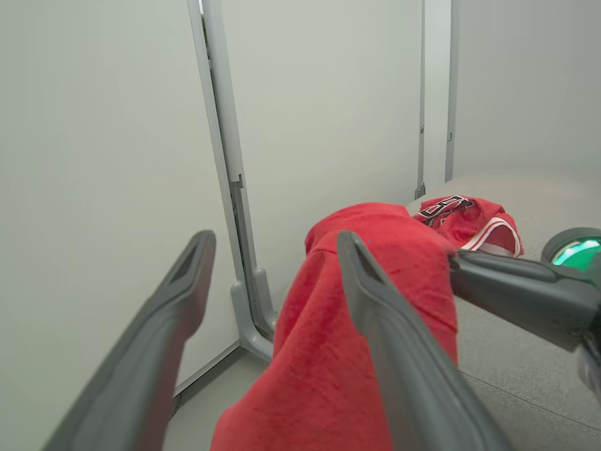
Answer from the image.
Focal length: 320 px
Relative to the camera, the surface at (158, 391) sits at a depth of 6 centimeters.
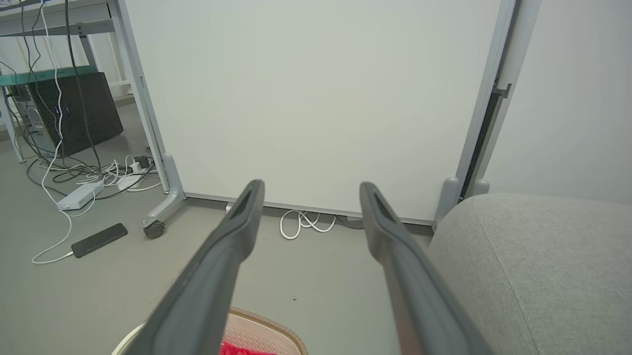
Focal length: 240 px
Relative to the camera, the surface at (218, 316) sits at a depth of 6 centimeters.
